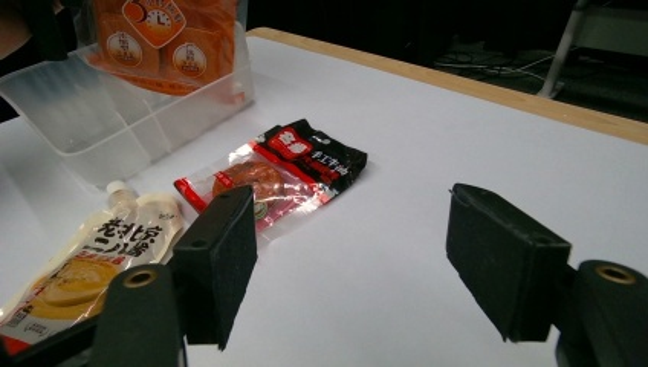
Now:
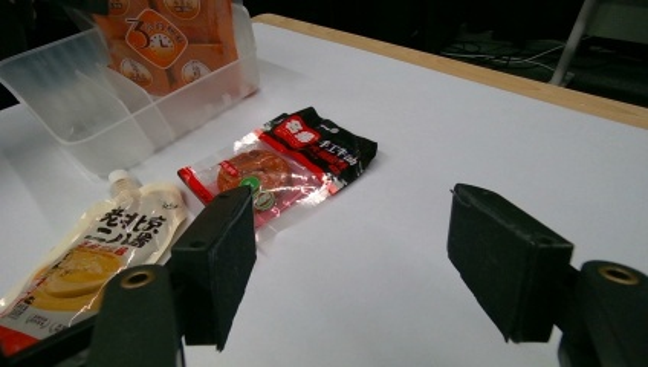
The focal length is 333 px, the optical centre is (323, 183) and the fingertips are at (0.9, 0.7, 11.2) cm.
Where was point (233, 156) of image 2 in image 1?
[228, 167]
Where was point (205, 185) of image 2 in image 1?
[201, 196]
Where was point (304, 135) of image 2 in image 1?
[297, 146]
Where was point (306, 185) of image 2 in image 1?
[298, 195]
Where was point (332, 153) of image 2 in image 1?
[324, 163]
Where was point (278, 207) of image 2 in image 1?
[272, 216]
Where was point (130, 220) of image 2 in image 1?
[127, 231]
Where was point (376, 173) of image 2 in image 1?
[366, 183]
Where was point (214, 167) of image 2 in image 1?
[209, 178]
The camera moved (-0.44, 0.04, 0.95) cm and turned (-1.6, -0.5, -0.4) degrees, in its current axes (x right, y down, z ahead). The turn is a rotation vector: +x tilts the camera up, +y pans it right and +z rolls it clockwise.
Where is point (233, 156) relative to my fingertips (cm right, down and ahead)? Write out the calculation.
In image 1: (228, 167)
Lens distortion: small
Without the rotation = (228, 167) rotated by (1.6, 0.5, 0.4) degrees = (231, 157)
Shift in x = 231 - 233 = -2 px, too small to triangulate
Depth: about 31.2 cm
Right of the camera = (x - centre x) * depth / focal length = (233 - 323) * 31.2 / 333 = -8.4 cm
Down from the camera = (y - centre y) * depth / focal length = (156 - 183) * 31.2 / 333 = -2.5 cm
Offset = (right, down, depth) - fingertips = (-8.4, -2.5, 31.2) - (0.9, 0.7, 11.2) = (-9.3, -3.2, 20.0) cm
Between the fingers? no
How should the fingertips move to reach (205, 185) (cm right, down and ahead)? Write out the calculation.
In image 1: (201, 196)
Lens distortion: small
Without the rotation = (201, 196) rotated by (1.6, 0.5, 0.4) degrees = (204, 186)
Shift in x = 204 - 205 = -1 px, too small to triangulate
Depth: about 28.5 cm
Right of the camera = (x - centre x) * depth / focal length = (205 - 323) * 28.5 / 333 = -10.1 cm
Down from the camera = (y - centre y) * depth / focal length = (185 - 183) * 28.5 / 333 = 0.2 cm
Offset = (right, down, depth) - fingertips = (-10.1, 0.2, 28.5) - (0.9, 0.7, 11.2) = (-11.0, -0.5, 17.3) cm
Between the fingers? no
